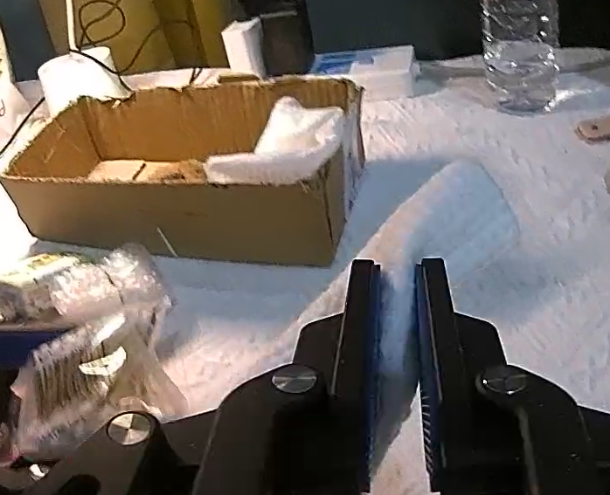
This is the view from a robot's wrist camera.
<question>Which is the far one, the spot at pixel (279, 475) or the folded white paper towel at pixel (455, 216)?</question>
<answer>The folded white paper towel at pixel (455, 216).</answer>
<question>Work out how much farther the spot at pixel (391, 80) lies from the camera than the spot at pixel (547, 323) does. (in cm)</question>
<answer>About 21.9 cm.</answer>
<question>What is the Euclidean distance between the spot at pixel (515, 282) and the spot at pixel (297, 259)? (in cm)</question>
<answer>About 12.8 cm.</answer>
